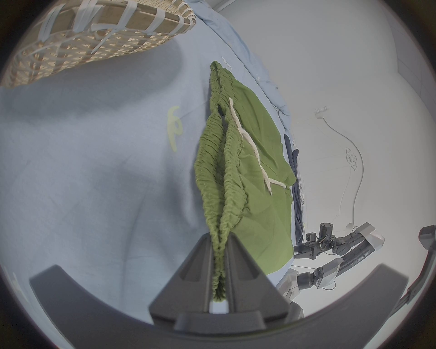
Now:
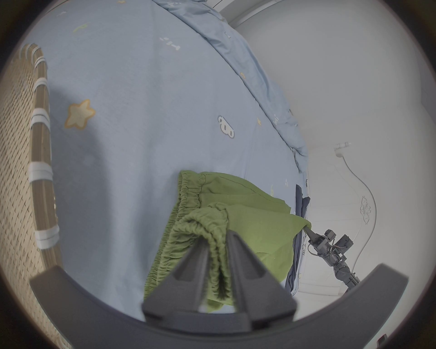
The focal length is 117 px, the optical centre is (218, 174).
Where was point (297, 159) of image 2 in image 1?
[281, 118]
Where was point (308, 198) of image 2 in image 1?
[297, 150]
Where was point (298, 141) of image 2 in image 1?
[279, 100]
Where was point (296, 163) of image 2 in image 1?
[281, 121]
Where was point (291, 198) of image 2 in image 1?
[281, 140]
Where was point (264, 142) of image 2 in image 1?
[252, 86]
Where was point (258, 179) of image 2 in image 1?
hidden
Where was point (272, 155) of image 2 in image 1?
[259, 97]
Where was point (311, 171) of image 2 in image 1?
[296, 134]
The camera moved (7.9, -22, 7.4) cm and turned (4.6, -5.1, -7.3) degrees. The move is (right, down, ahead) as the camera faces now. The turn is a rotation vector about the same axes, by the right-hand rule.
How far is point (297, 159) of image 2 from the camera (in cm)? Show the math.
Same point in image 1: (281, 118)
Lens distortion: too large to triangulate
Depth by eye ≈ 74.9 cm
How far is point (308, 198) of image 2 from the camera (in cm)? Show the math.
Same point in image 1: (297, 150)
Lens distortion: too large to triangulate
Depth by eye ≈ 71.5 cm
